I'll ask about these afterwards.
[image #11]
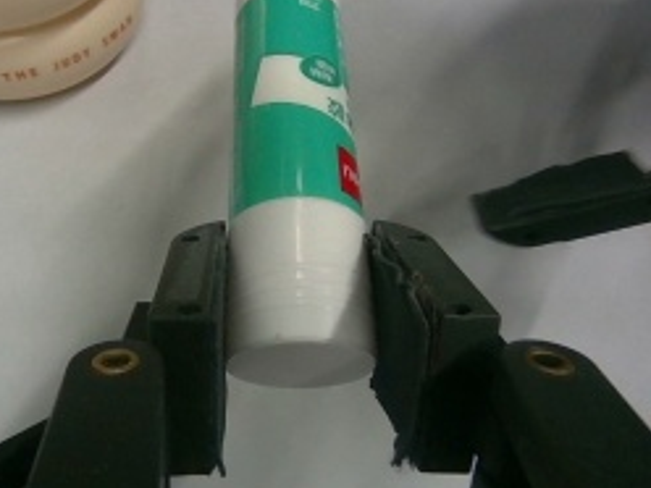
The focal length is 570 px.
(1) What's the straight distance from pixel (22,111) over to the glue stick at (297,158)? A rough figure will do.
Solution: 6 inches
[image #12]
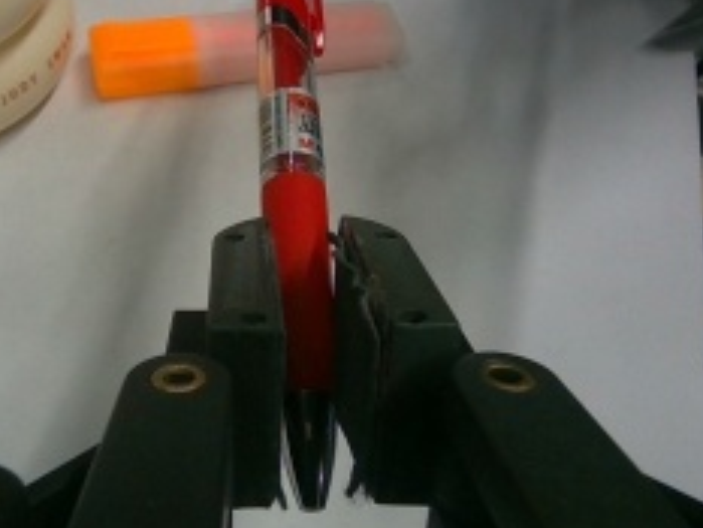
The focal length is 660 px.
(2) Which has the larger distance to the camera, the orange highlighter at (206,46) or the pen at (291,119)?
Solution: the orange highlighter
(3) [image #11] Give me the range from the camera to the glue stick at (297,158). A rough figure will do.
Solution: 3 inches
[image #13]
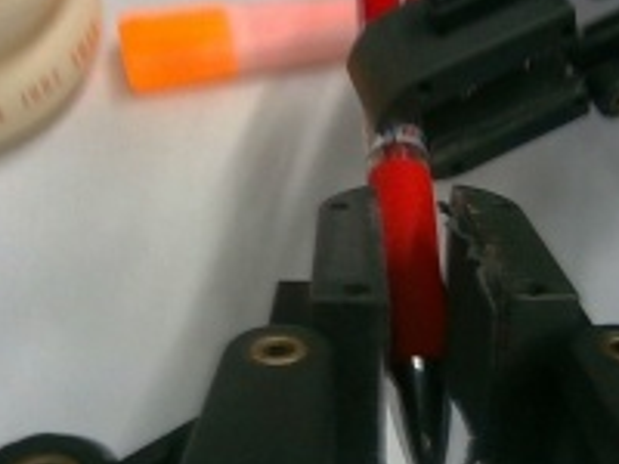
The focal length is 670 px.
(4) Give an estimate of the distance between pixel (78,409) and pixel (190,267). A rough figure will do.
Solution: 2 inches
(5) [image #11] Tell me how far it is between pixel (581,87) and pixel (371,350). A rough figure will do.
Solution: 9 inches
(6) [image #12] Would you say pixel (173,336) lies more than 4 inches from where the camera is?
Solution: no
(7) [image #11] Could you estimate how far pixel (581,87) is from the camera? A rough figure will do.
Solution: 10 inches
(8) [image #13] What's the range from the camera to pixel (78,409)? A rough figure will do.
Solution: 7 inches
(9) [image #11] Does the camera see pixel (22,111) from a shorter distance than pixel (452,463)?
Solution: no
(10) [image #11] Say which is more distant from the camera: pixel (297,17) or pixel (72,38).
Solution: pixel (72,38)
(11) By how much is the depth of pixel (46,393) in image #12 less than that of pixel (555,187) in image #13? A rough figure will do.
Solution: 2 inches
